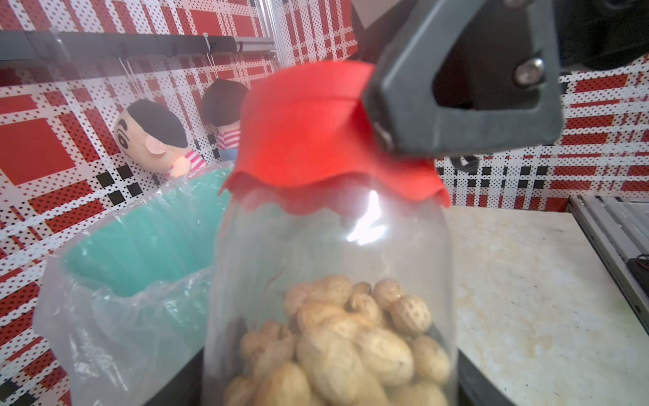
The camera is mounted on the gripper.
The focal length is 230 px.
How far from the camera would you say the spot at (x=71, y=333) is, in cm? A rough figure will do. ~15 centimetres
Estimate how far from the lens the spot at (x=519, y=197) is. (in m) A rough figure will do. ~0.58 metres
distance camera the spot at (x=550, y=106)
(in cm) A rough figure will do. ~7 centimetres
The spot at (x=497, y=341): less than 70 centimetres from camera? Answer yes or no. Yes
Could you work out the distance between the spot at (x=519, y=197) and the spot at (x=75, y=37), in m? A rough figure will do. ~0.91 metres
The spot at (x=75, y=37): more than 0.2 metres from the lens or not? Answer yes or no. Yes
